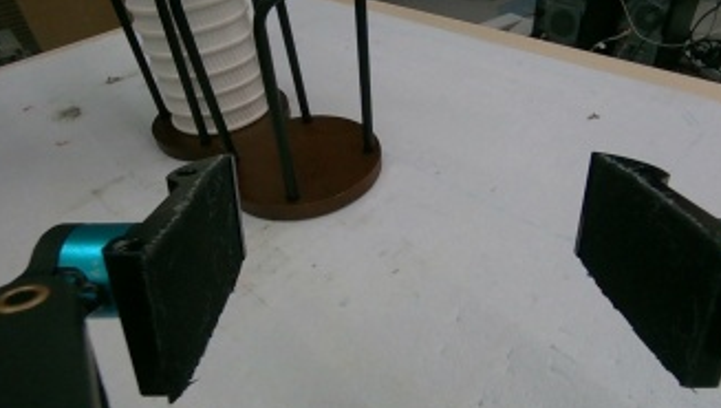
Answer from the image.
(1) Please tell me whether the spot at (638,78) or the spot at (278,212) is farther from the camera.
Solution: The spot at (638,78)
(2) So how far away from us is the holder at (314,170) in this picture?
Solution: 0.308m
(3) Which sits closer to the camera, the spot at (704,54) or the spot at (488,91), in this frame?
Solution: The spot at (488,91)
(4) What's the depth to the spot at (580,270)?
Solution: 0.239m
(5) Pick the farther one: the spot at (327,115) or the spot at (12,89).
Solution: The spot at (12,89)
(6) How distant is the spot at (704,54) from the spot at (327,115)?
Solution: 1.900m
(7) How far does the spot at (488,91) sit from the holder at (314,170)?
Solution: 0.173m
